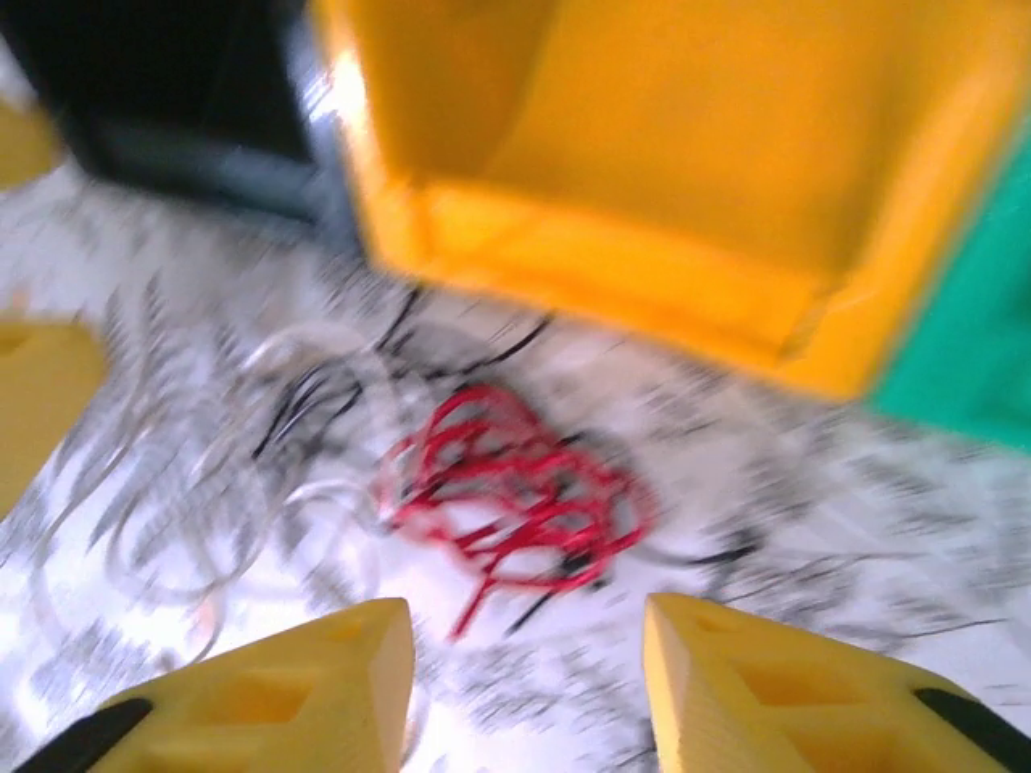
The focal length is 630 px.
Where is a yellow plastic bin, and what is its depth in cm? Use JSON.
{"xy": [735, 181], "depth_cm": 16.7}
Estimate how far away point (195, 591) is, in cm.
21.0
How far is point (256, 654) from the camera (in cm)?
7.3
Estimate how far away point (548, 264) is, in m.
0.143
